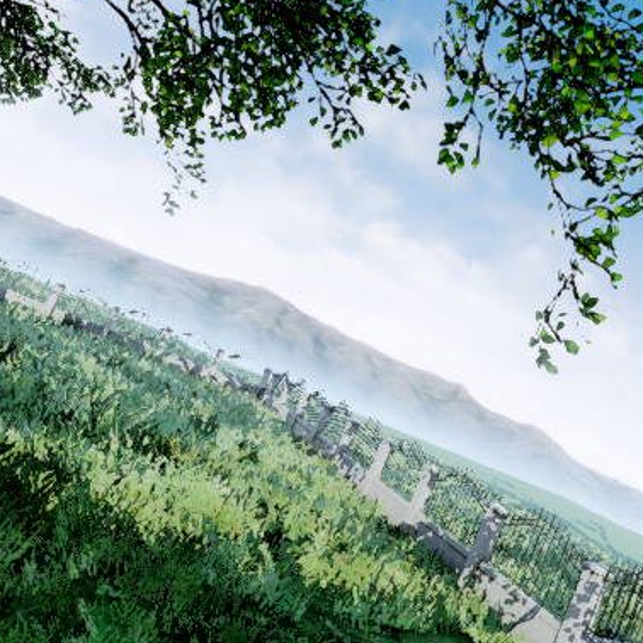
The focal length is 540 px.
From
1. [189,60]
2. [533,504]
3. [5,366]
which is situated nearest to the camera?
[189,60]

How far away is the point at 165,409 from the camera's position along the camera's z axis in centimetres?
1955

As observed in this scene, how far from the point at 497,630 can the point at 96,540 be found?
7.86 m

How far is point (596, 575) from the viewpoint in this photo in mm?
9289

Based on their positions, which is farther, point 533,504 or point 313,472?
point 533,504

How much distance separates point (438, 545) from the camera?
13.9m

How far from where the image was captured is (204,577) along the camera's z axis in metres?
7.78

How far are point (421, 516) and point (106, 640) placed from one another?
10701 mm

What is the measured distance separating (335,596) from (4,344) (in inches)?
604

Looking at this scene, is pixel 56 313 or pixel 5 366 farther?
pixel 56 313

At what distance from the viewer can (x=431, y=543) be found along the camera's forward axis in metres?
14.0

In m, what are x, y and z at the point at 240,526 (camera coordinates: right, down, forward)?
(-1.46, 3.95, 10.56)

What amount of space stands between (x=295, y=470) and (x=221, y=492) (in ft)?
20.9

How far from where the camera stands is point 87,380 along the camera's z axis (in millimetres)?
18986

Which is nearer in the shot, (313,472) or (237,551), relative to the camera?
(237,551)

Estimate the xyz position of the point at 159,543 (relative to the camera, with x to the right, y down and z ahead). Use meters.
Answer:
(-2.32, 3.31, 8.33)

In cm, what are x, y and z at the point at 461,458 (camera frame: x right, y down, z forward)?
(2061, 1997, 7543)

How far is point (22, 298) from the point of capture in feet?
106

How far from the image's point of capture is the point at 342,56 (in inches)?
465

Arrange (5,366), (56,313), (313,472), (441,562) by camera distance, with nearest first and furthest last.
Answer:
(441,562), (5,366), (313,472), (56,313)

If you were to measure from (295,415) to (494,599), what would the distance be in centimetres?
1716

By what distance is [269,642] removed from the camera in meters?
7.12

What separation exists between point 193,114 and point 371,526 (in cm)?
1075
